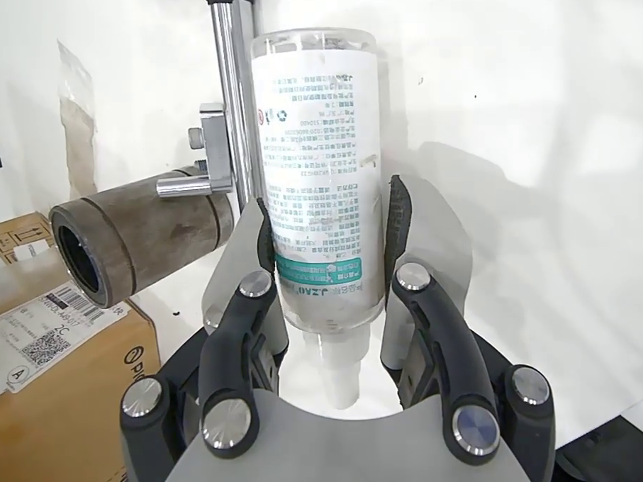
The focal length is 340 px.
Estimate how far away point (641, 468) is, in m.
0.46
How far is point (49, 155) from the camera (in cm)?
31.2
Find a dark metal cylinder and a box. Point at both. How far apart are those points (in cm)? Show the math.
Dark metal cylinder: at (119, 239), depth ≈ 14.3 cm
Box: at (31, 369), depth ≈ 24.6 cm
Difference across the image ≈ 18.9 cm
Depth difference = 24.6 − 14.3 = 10.3 cm
Distance = √(difference across the image² + depth difference²) = √(18.9² + 10.3²) = 21.5 cm
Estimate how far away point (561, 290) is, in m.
0.10
